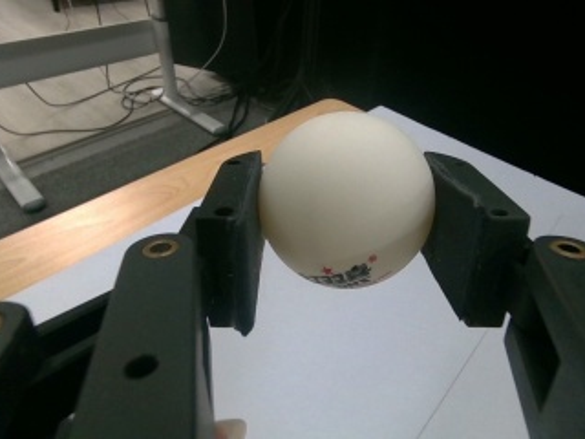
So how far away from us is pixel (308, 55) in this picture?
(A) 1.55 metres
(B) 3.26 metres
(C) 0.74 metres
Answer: A
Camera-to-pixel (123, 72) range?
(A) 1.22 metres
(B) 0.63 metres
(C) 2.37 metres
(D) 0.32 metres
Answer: C
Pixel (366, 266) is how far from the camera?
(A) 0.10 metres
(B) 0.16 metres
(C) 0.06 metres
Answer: A
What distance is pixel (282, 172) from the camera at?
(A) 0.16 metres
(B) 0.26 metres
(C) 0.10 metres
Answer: C
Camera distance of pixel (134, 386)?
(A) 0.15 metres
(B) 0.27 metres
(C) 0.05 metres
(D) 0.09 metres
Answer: C
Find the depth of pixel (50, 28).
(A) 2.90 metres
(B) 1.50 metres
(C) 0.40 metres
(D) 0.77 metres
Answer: A
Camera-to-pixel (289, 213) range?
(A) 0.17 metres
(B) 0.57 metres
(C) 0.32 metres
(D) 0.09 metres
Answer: D
